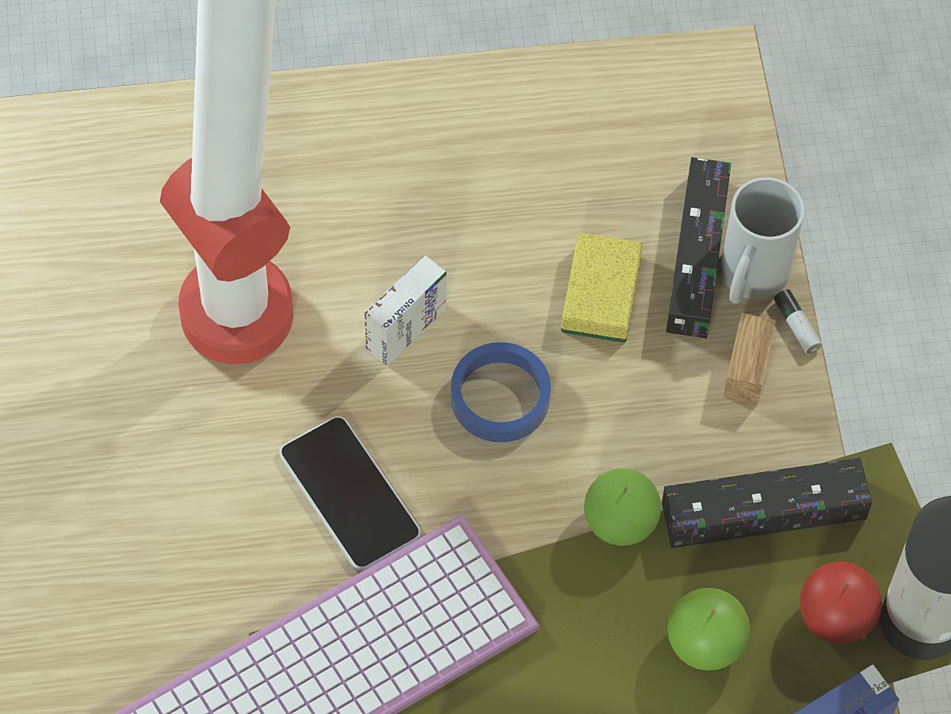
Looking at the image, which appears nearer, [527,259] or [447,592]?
[447,592]

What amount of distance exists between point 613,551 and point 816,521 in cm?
18.9

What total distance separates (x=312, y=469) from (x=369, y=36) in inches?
49.58

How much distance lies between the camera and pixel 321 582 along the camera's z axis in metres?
2.535

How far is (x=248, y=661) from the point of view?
2.478 m

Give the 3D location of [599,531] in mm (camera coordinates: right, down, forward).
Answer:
(113, 159, 2521)

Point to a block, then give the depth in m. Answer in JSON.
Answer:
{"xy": [749, 358], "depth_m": 2.608}

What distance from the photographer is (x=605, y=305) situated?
2643 millimetres

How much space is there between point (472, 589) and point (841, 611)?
332 millimetres

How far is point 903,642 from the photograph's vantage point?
2.490 metres

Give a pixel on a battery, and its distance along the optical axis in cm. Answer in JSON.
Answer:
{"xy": [797, 321], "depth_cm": 265.1}

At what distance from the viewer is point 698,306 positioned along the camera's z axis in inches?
103.64

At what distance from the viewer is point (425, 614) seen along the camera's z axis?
2502 millimetres

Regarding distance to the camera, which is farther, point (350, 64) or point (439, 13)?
point (439, 13)

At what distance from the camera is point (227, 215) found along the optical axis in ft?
8.016

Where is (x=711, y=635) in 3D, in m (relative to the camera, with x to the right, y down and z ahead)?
(0.208, 0.245, 2.447)

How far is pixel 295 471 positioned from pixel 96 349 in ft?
0.771

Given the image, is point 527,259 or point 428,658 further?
point 527,259

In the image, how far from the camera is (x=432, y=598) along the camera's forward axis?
2.510m
